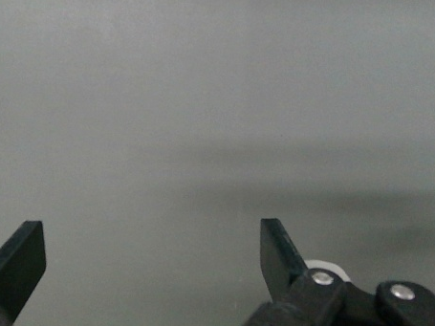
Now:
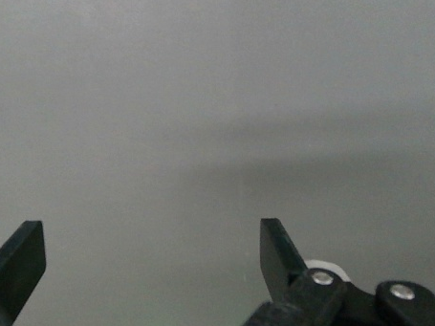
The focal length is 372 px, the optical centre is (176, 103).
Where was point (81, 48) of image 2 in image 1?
[97, 64]
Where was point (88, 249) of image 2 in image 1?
[82, 264]
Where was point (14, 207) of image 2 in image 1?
[13, 216]
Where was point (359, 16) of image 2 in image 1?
[367, 58]
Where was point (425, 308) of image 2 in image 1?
on the gripper
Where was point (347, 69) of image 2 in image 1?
[352, 107]
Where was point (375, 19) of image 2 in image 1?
[381, 62]
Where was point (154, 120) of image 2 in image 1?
[161, 141]
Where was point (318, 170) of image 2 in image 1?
[317, 203]
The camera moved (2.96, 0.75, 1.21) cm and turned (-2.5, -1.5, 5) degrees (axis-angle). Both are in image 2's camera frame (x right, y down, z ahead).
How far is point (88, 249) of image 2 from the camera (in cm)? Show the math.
In image 1: (82, 264)
Lens distortion: small
With the camera's turn undone = (82, 264) rotated by (2.5, 1.5, -5) degrees = (107, 251)
Parallax in x = 107 - 88 = 19 px
Pixels from centre = 107 - 176 = -69 px
Depth = (focal length × move right - pixels from centre × move ahead) / parallax = (372 × 2.96 - (-69) × 1.21) / 19 = (1101.12 - (-83.49)) / 19 = 1184.61 / 19 = 62.3 cm
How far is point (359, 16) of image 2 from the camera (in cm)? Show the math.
In image 1: (367, 58)
Lens distortion: small
With the camera's turn undone = (367, 58) rotated by (2.5, 1.5, -5) degrees = (375, 23)
Parallax in x = 375 - 359 = 16 px
Pixels from centre = 375 - 176 = 199 px
Depth = (focal length × move right - pixels from centre × move ahead) / parallax = (372 × 2.96 - 199 × 1.21) / 16 = (1101.12 - 240.79) / 16 = 860.33 / 16 = 53.8 cm
